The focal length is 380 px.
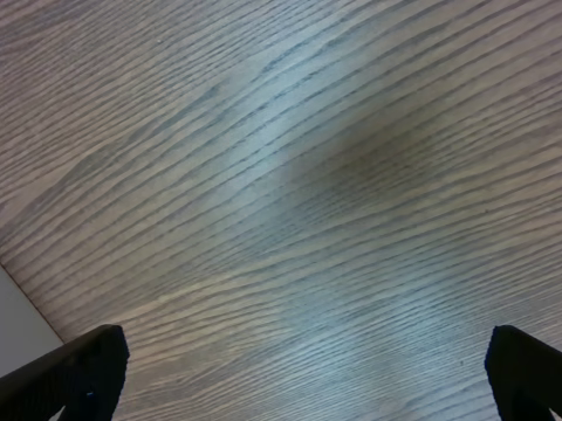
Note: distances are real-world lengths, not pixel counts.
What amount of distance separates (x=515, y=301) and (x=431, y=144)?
0.14 m

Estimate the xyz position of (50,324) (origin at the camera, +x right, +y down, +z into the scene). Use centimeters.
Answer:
(-19.1, 9.5, 32.6)

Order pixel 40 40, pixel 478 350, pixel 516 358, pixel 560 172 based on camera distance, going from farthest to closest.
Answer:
pixel 478 350 > pixel 40 40 > pixel 560 172 > pixel 516 358

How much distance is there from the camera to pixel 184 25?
0.25 m

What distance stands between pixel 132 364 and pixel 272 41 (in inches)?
11.02

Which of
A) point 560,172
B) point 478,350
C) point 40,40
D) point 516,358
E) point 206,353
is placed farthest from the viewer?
point 206,353

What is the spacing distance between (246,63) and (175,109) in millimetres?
58

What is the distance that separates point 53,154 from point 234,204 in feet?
0.45

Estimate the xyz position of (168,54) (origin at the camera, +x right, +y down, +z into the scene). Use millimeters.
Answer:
(-74, -103, 253)

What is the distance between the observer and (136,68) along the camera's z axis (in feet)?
0.85

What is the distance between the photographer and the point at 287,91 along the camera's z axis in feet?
0.82

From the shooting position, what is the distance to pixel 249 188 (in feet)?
0.89

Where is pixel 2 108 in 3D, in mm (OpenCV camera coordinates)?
(-197, -73, 278)

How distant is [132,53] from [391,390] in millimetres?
317

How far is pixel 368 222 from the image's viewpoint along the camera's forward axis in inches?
10.52

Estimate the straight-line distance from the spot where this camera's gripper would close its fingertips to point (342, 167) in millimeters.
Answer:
180

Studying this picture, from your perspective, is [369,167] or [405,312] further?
[405,312]

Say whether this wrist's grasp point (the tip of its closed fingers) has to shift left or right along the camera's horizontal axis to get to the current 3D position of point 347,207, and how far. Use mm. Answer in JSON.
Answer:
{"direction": "right", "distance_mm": 42}

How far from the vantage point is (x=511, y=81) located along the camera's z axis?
230mm

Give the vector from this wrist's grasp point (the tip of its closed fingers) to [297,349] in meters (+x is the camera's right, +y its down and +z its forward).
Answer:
(0.009, 0.076, 0.208)

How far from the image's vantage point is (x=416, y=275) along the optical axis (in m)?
0.27

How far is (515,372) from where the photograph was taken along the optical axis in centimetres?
7.9

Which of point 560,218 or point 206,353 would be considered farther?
point 206,353

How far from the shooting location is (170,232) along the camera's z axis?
0.29 meters

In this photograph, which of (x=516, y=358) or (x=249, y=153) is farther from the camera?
(x=249, y=153)

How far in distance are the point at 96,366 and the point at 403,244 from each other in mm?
224

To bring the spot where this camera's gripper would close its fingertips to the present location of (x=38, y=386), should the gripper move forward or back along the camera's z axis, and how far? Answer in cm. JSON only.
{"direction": "back", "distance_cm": 2.6}
